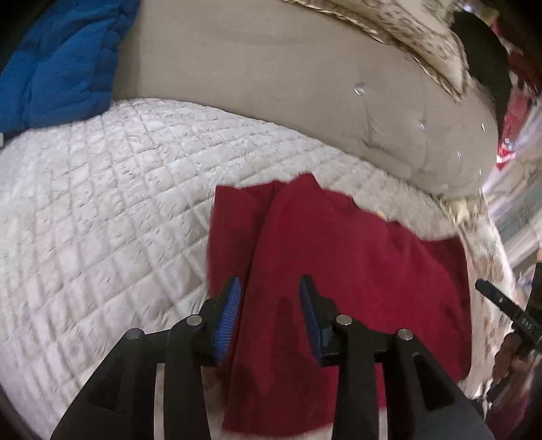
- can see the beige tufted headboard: Y
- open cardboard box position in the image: no open cardboard box visible
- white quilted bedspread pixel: <102, 210>
